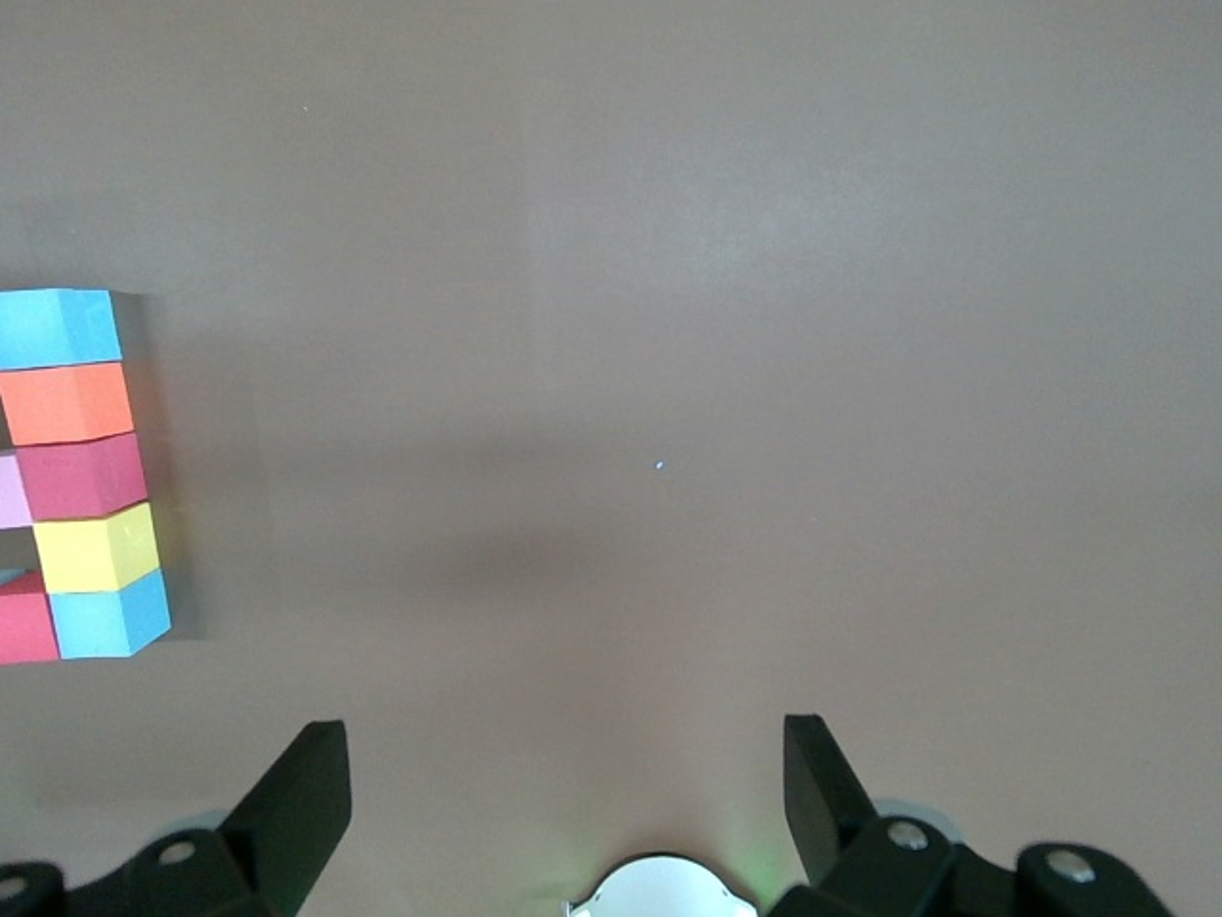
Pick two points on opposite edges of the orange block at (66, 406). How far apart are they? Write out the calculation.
Real span ≈ 5.8 cm
Edges: (63, 368), (69, 440)
Span in pixels = sqrt((69 - 63)^2 + (440 - 368)^2) = 72 px
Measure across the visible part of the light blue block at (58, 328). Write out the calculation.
Real span ≈ 5.7 cm
Edges: (56, 290), (61, 364)
Span in pixels = sqrt((61 - 56)^2 + (364 - 290)^2) = 74 px
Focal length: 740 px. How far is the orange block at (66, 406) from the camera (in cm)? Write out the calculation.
Distance from the camera = focal length * real span / span in pixels = 740 * 5.8 / 72 = 59.6 cm
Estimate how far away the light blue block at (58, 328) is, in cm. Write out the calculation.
Distance from the camera = focal length * real span / span in pixels = 740 * 5.7 / 74 = 57.0 cm
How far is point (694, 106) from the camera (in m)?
0.59
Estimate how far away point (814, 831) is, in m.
0.13
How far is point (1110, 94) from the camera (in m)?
0.58
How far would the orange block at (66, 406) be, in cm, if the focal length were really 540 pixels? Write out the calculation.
Distance from the camera = focal length * real span / span in pixels = 540 * 5.8 / 72 = 43.5 cm
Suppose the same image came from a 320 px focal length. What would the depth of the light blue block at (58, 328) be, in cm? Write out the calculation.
Distance from the camera = focal length * real span / span in pixels = 320 * 5.7 / 74 = 24.6 cm
